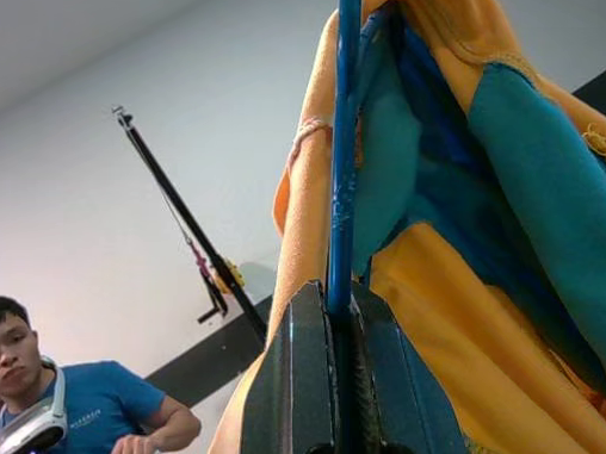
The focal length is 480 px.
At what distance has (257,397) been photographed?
0.070m

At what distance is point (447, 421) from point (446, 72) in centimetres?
12.4

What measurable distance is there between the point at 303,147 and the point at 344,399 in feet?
0.255

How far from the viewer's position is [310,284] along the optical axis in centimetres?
9.3

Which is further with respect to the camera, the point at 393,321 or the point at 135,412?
the point at 135,412

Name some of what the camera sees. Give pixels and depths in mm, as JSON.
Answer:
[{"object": "person", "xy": [73, 428], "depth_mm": 1003}]

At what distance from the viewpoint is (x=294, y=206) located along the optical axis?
0.422 feet

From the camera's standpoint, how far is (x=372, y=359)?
0.075 meters

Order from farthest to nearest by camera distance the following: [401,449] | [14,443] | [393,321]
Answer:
[14,443] > [393,321] > [401,449]

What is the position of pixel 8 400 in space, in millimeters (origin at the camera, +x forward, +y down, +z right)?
(1000, 372, -629)

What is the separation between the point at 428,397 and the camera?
2.80 inches

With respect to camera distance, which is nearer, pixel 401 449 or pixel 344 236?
pixel 401 449

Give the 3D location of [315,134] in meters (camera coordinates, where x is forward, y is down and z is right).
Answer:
(0.135, -0.026, 0.003)

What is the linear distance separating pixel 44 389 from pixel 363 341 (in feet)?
3.719

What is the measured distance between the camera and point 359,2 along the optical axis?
0.096 meters

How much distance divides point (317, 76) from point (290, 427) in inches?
4.06

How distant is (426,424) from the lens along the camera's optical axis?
6.6 centimetres

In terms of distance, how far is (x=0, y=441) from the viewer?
99.8 centimetres
